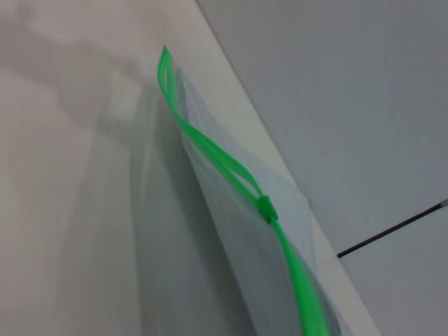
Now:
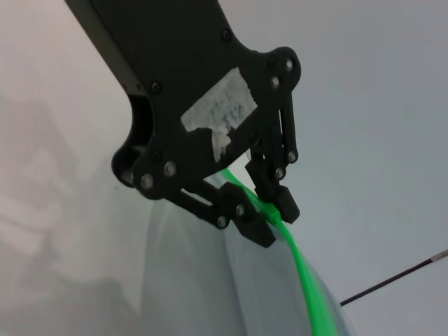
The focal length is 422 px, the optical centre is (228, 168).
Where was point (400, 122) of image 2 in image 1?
[414, 63]
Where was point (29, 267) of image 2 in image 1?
[29, 199]
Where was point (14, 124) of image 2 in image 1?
[8, 53]
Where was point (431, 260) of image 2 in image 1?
[440, 205]
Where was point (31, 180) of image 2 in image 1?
[27, 112]
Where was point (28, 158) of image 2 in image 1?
[23, 89]
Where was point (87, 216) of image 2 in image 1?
[87, 152]
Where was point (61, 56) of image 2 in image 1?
out of view
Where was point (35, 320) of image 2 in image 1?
[36, 252]
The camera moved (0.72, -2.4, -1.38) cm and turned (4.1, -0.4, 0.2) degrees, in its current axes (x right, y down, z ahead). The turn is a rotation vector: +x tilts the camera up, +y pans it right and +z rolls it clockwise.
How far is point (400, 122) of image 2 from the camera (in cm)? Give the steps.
Same point in image 1: (414, 63)
Lens distortion: small
Without the rotation = (414, 63) rotated by (-4.1, 0.4, -0.2) degrees = (414, 94)
Disparity in y = 94 − 122 = -28 px
Pixels from centre = 94 − 168 = -74 px
Depth = (focal length × move down − pixels from centre × move ahead) ÷ disparity = (422 × (-2.4) − (-74) × (-1.38)) ÷ (-28) = (-1012.8 − 102.12) ÷ (-28) = -1114.92 ÷ (-28) = 39.8 cm
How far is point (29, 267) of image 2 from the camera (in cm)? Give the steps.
Same point in image 1: (29, 199)
Lens distortion: small
Without the rotation = (29, 199) rotated by (-4.1, 0.4, -0.2) degrees = (31, 230)
Disparity in y = 230 − 267 = -37 px
Pixels from centre = 230 − 168 = 62 px
Depth = (focal length × move down − pixels from centre × move ahead) ÷ disparity = (422 × (-2.4) − 62 × (-1.38)) ÷ (-37) = (-1012.8 − (-85.56)) ÷ (-37) = -927.24 ÷ (-37) = 25.1 cm
